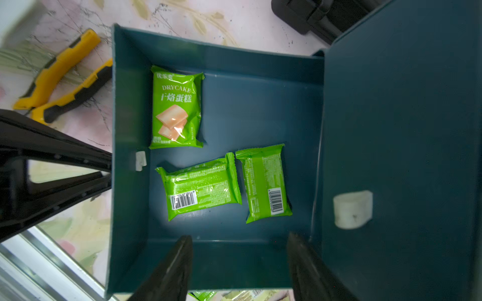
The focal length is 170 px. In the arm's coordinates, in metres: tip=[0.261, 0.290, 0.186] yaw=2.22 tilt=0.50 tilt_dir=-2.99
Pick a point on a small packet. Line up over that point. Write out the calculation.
Small packet: pixel (203, 186)
Where the gripper would land: (219, 198)
Error right in the image ≈ -0.017 m
Error up in the image ≈ 0.013 m
Image right, in the arm's axes = (cos(yaw), sin(yaw)) = (cos(2.22), sin(2.22)) = (-0.605, 0.797)
Image up, in the arm's axes = (-sin(yaw), cos(yaw)) = (-0.797, -0.605)
Move = error right · image right + error up · image up = -0.017 · (-0.605, 0.797) + 0.013 · (-0.797, -0.605) = (0.000, -0.021) m
Goal = tip + move = (0.261, 0.290) + (0.000, -0.021) = (0.261, 0.269) m
Length of the move = √(0.000² + (-0.021)²) = 0.021 m
Lined up to begin with (within 0.02 m)? 0.021 ≥ 0.02, so no
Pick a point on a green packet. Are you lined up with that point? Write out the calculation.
Green packet: pixel (176, 89)
Where the gripper would land: (219, 198)
Error right in the image ≈ -0.043 m
Error up in the image ≈ 0.103 m
Image right, in the arm's axes = (cos(yaw), sin(yaw)) = (cos(2.22), sin(2.22)) = (-0.605, 0.797)
Image up, in the arm's axes = (-sin(yaw), cos(yaw)) = (-0.797, -0.605)
Move = error right · image right + error up · image up = -0.043 · (-0.605, 0.797) + 0.103 · (-0.797, -0.605) = (-0.056, -0.097) m
Goal = tip + move = (0.261, 0.290) + (-0.056, -0.097) = (0.205, 0.193) m
Length of the move = √((-0.056)² + (-0.097)²) = 0.112 m
Lined up (within 0.02 m)? 0.112 ≥ 0.02, so no
